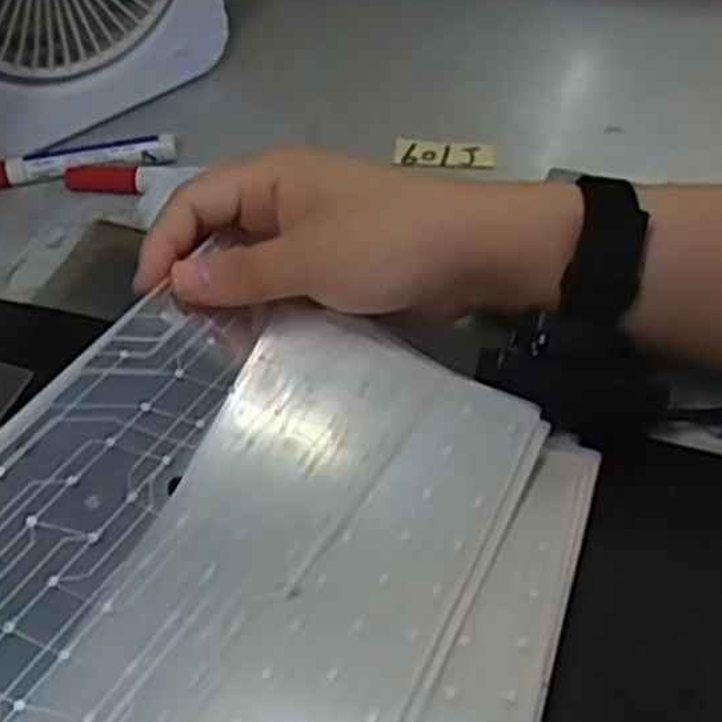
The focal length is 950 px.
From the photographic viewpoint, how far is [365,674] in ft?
1.02

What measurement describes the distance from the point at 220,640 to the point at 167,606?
21 mm

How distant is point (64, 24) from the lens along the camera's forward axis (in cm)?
53.8

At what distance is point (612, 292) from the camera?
0.37 metres

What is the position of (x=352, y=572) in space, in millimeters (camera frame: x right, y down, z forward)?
(-3, 72, 333)

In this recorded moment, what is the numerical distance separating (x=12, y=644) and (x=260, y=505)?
0.307 ft

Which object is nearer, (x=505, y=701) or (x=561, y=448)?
(x=505, y=701)

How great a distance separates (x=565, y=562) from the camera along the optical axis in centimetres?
34.2

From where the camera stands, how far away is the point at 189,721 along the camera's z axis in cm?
30.1

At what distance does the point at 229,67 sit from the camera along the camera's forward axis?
631mm

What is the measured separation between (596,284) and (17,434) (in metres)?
0.22

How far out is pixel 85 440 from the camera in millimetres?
330

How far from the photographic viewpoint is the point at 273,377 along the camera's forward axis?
0.38 meters

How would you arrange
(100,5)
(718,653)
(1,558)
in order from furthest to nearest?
(100,5) → (718,653) → (1,558)

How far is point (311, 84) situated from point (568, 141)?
0.17 m

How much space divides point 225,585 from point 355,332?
0.11 metres

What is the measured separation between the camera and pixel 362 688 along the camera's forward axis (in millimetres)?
307

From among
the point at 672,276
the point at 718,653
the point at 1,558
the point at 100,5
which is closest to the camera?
the point at 1,558

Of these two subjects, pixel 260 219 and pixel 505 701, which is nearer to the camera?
pixel 505 701

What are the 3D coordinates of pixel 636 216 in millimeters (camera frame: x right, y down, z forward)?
(103, -55, 362)

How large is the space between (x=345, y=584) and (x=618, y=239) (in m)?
0.16

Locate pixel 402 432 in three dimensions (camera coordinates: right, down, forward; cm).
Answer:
(1.6, 2.7, 36.6)

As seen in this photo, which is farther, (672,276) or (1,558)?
(672,276)
